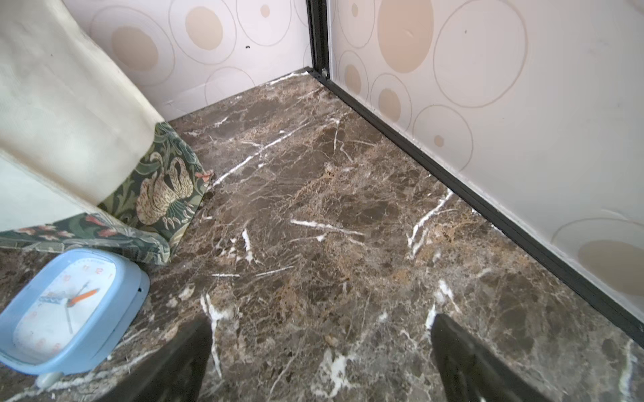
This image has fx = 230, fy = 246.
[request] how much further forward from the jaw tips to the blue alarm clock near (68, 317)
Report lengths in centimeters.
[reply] 6
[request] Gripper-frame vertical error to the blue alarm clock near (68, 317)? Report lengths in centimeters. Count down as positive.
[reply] 8
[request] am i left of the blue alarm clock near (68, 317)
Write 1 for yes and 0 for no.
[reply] 0
